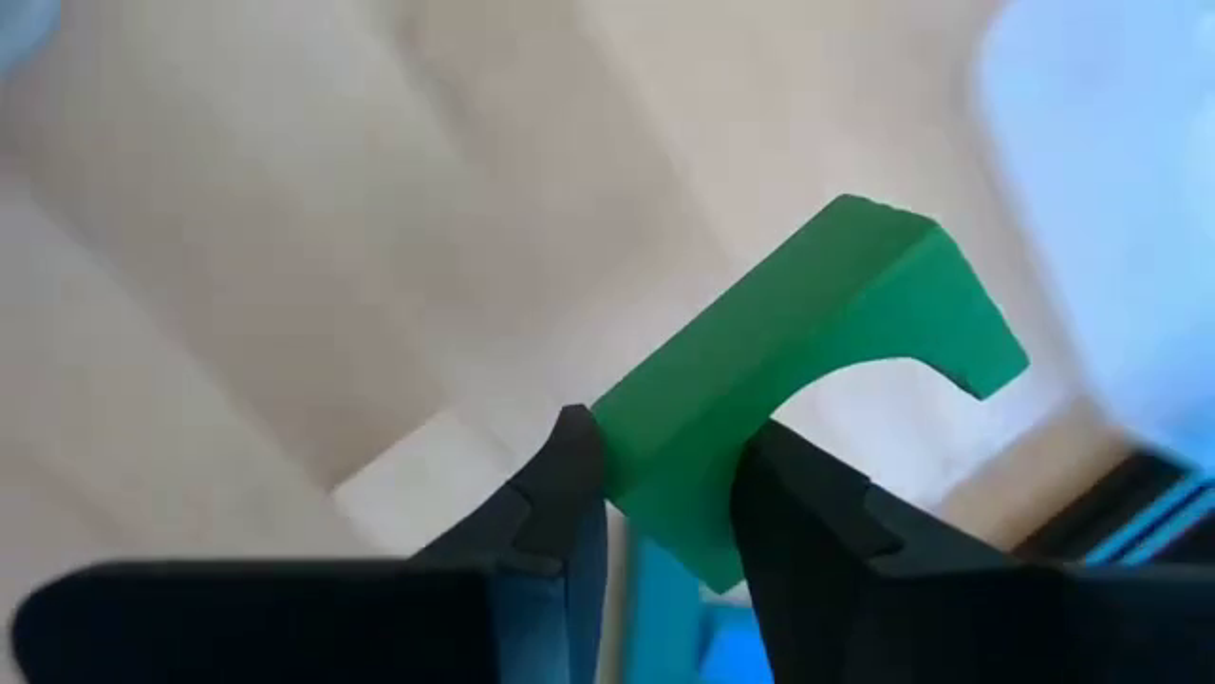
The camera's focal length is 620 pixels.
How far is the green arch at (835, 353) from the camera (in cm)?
8.8
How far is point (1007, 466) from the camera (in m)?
0.237
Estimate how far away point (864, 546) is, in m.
0.061
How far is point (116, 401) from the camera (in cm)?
16.4
